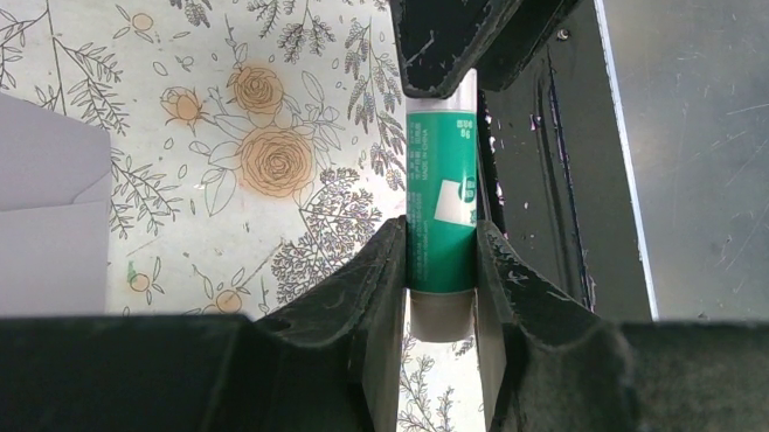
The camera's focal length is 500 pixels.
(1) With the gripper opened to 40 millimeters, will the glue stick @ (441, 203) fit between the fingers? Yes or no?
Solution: yes
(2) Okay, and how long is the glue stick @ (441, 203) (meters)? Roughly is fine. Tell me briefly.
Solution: At its longest, the glue stick @ (441, 203) measures roughly 0.06 meters.
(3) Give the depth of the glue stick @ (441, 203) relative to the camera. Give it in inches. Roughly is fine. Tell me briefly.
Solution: The z-distance from the camera to the glue stick @ (441, 203) is 5 inches.
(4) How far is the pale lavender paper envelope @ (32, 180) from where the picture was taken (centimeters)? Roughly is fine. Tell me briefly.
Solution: The estimated depth of the pale lavender paper envelope @ (32, 180) from the camera is 23 centimeters.
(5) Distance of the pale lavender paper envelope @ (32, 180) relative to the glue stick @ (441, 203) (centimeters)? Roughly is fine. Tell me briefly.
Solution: distance from the glue stick @ (441, 203) to the pale lavender paper envelope @ (32, 180) is roughly 21 centimeters
